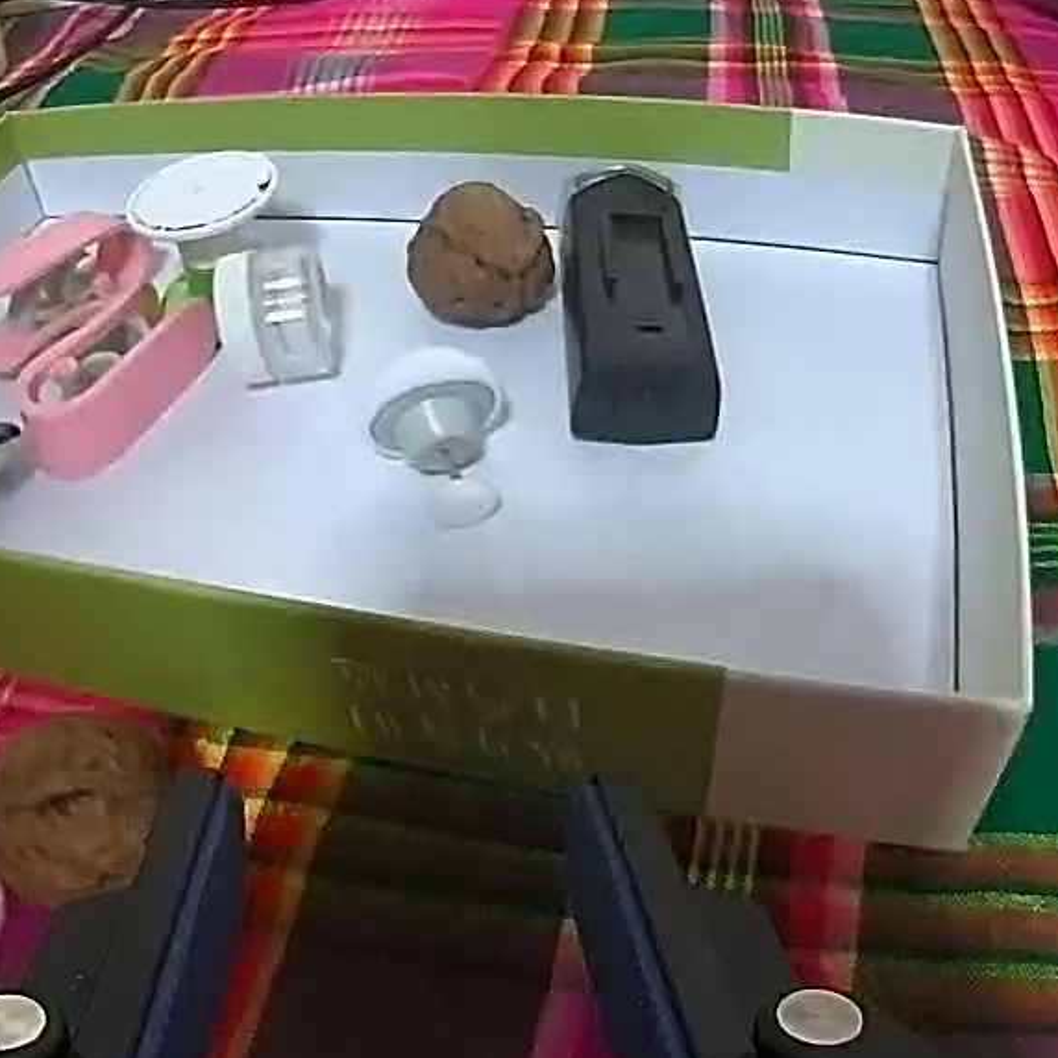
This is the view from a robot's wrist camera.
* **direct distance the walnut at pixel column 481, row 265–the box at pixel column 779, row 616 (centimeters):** 9.0
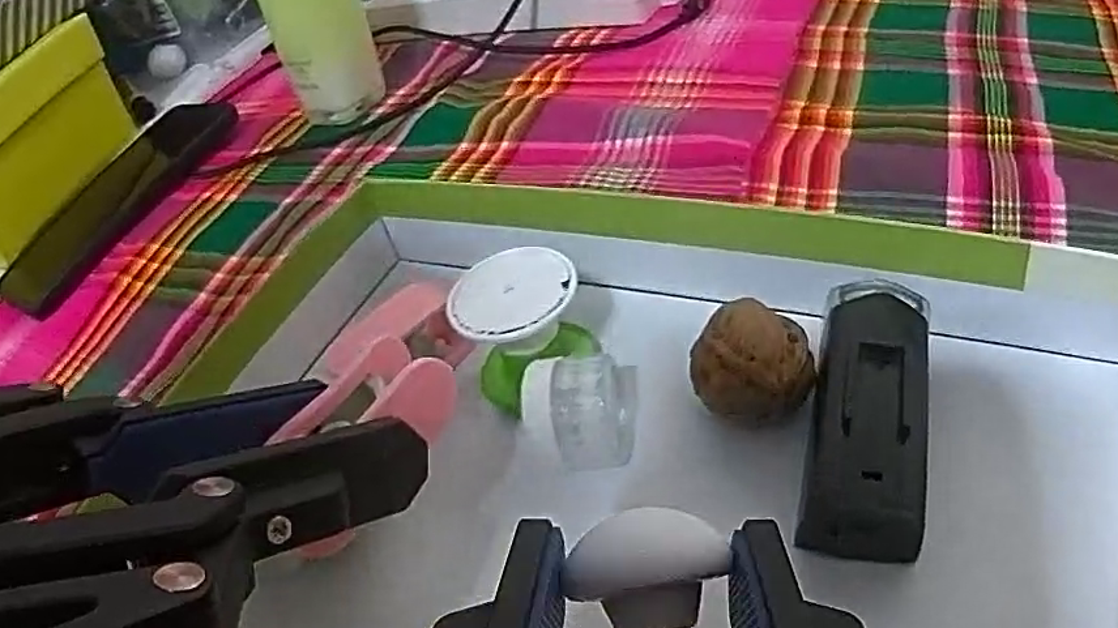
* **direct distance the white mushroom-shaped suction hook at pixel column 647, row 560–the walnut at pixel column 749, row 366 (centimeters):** 7.6
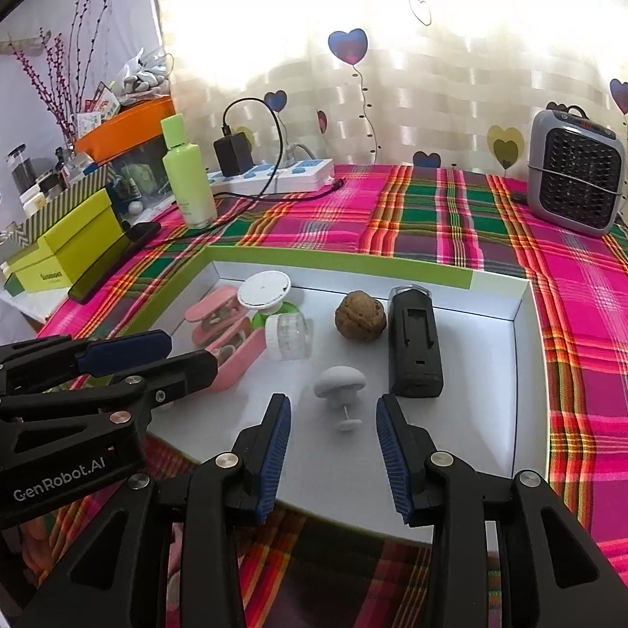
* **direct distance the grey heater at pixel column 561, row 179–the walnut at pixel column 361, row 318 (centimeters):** 27.2
